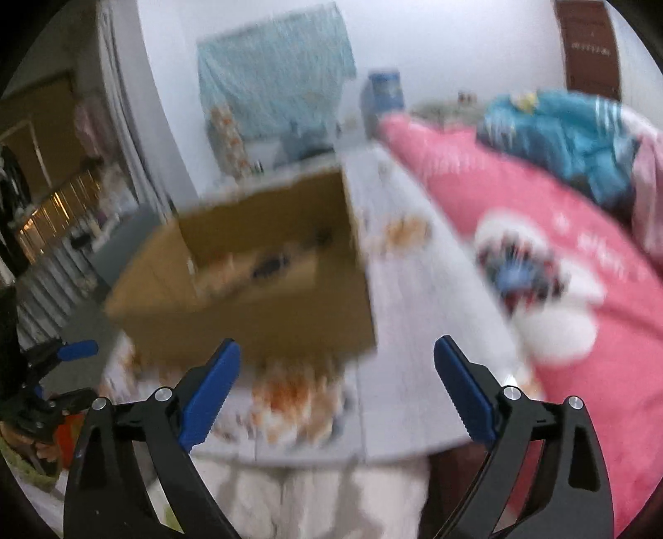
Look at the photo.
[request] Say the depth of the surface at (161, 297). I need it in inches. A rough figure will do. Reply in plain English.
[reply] The surface at (161, 297) is at a depth of 13 inches.
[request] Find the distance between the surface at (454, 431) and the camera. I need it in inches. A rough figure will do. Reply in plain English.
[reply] Along the camera's viewing axis, the surface at (454, 431) is 7 inches out.
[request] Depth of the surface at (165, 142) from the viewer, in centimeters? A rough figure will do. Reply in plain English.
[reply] The distance between the lens and the surface at (165, 142) is 136 centimeters.
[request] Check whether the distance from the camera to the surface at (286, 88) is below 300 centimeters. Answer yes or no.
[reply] yes
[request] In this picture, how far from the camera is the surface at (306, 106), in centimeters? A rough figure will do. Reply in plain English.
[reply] From the lens, the surface at (306, 106) is about 177 centimeters away.
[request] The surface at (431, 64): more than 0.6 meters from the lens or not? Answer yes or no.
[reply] yes
